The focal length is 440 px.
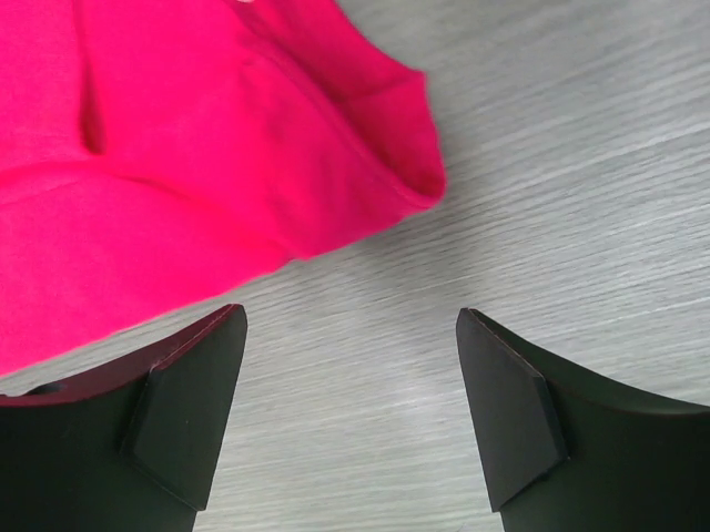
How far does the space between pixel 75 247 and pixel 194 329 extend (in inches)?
5.67

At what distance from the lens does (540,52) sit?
15.7 centimetres

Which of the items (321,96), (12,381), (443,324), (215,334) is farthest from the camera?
(12,381)

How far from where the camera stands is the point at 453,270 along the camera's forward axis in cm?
18.6

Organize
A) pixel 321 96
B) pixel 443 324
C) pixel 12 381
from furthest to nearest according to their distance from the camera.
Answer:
pixel 12 381 > pixel 443 324 > pixel 321 96

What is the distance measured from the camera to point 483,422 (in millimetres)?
122

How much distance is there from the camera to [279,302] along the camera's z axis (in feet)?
0.69

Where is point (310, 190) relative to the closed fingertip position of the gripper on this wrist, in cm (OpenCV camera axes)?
(-1.6, -4.9, 2.9)

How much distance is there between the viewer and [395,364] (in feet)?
0.67

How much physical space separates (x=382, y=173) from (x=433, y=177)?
21 mm

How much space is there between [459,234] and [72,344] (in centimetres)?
21.8

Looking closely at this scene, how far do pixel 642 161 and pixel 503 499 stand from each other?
0.427 feet

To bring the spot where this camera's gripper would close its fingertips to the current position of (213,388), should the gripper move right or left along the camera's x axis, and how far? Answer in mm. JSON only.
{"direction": "left", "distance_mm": 37}

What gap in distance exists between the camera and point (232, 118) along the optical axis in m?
0.18

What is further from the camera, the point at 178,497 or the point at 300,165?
the point at 300,165

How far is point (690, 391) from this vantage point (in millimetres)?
178

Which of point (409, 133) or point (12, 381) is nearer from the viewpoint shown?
point (409, 133)

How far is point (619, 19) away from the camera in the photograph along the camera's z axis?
0.15 metres

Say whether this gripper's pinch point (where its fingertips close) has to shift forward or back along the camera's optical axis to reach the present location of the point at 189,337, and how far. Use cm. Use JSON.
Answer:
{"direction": "back", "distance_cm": 3.9}

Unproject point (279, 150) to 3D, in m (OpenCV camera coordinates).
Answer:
(-0.032, -0.047, 0.177)

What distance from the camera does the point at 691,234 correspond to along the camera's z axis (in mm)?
162

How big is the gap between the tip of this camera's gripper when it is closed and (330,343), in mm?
64

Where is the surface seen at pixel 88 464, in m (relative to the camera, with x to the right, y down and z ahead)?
(-0.040, 0.030, 0.065)

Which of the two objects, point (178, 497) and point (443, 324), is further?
point (443, 324)

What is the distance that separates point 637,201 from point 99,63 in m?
0.23

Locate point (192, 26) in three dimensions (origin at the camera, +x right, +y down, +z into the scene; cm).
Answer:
(-6.6, -9.7, 17.3)
